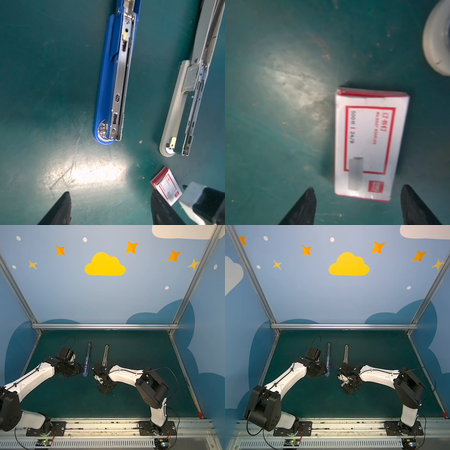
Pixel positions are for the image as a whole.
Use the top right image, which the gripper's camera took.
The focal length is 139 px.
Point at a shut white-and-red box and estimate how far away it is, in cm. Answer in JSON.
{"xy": [368, 144], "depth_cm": 8.2}
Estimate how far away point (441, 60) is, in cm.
6.8
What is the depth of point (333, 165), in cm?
10.2
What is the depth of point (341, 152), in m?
0.09
